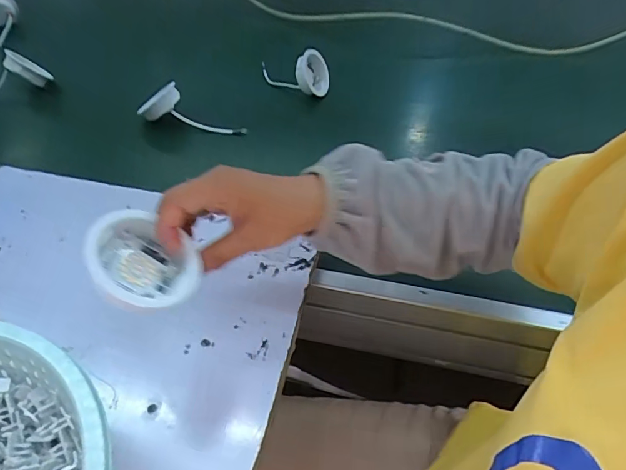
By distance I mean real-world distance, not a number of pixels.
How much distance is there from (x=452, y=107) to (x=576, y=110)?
0.855 ft

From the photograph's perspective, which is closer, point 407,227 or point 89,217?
point 407,227

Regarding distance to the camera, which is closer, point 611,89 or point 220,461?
point 220,461

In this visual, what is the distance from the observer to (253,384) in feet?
1.229

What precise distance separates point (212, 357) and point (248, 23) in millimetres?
856

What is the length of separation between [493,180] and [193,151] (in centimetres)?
49.3

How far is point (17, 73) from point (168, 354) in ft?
2.014

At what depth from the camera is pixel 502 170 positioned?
37.5 centimetres

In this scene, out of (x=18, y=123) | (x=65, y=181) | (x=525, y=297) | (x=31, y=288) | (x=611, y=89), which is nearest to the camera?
(x=31, y=288)

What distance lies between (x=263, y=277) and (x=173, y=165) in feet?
1.229

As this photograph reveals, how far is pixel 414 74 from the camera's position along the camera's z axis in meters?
0.954

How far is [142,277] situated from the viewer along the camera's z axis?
0.301 m

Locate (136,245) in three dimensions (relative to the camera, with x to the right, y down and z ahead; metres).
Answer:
(-0.123, 0.007, 0.311)

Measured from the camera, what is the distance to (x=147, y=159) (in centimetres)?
73.6

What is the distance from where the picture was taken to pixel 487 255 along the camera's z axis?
0.384m

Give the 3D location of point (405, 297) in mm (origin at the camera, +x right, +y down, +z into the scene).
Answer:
(98, 66, 473)

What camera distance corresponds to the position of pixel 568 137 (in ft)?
3.309

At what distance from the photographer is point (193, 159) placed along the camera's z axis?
0.723 metres

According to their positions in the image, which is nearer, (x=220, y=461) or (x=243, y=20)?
(x=220, y=461)

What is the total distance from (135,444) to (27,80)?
665 millimetres

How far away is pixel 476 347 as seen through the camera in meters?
0.513

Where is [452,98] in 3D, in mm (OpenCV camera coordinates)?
(308, -302, 991)

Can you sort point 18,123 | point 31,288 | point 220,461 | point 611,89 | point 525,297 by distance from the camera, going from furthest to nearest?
point 611,89, point 18,123, point 525,297, point 31,288, point 220,461
